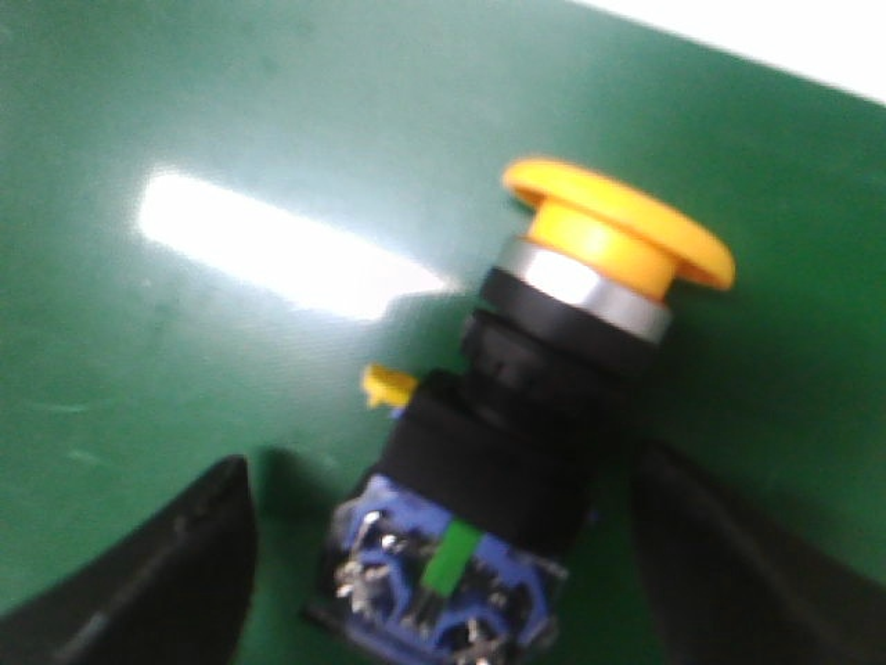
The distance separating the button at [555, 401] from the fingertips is 1.3 inches.
